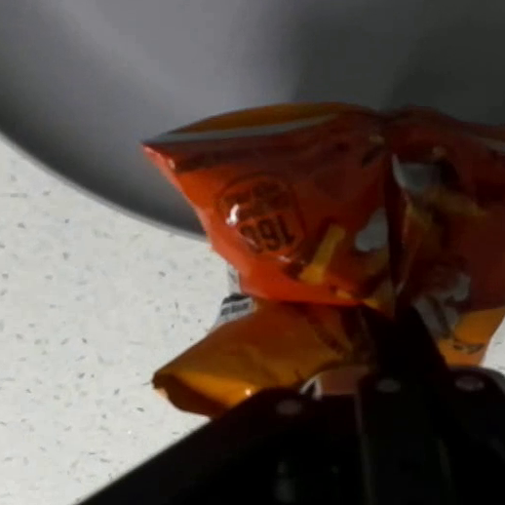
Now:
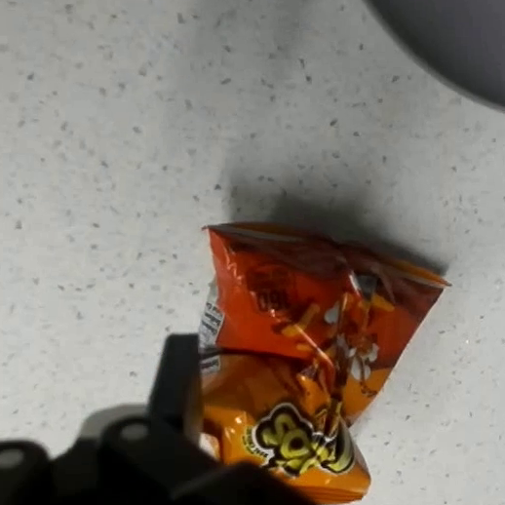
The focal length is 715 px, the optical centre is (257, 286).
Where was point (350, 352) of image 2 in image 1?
moved
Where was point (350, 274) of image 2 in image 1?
moved
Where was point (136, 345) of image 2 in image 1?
out of view
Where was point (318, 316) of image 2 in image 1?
moved
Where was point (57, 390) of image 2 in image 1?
out of view
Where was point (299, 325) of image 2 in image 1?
moved
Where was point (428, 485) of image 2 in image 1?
out of view
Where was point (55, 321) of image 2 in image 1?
out of view
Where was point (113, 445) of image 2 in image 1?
on the gripper
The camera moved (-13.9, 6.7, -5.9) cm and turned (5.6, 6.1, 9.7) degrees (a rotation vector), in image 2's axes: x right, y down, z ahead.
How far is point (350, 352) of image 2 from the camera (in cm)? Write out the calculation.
Same point in image 1: it moved, so can't triangulate
Depth ≈ 25.8 cm
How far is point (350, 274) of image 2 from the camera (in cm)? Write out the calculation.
Same point in image 1: it moved, so can't triangulate
Depth ≈ 25.8 cm
